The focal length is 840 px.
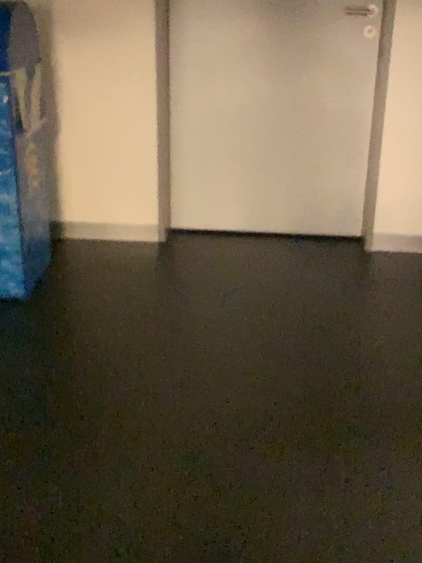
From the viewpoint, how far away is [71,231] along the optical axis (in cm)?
385

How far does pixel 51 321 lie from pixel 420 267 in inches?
61.3

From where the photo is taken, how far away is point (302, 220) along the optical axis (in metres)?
3.86

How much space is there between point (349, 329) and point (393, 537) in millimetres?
1069

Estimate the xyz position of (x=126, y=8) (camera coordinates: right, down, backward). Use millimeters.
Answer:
(-344, -1111, -3357)

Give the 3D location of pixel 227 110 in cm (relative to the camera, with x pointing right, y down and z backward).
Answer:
(8, -76, -366)

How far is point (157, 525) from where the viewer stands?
2116mm

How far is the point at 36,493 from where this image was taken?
2.22 metres

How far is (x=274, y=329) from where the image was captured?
3.07 m

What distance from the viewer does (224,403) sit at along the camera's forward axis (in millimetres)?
2628

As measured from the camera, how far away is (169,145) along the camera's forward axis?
376cm

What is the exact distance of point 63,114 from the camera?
3.59 meters

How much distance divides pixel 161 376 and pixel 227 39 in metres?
1.56

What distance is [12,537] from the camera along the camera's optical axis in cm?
207

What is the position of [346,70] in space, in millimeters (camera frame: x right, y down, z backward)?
(576, -898, -3534)

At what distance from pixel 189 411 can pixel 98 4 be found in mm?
1752
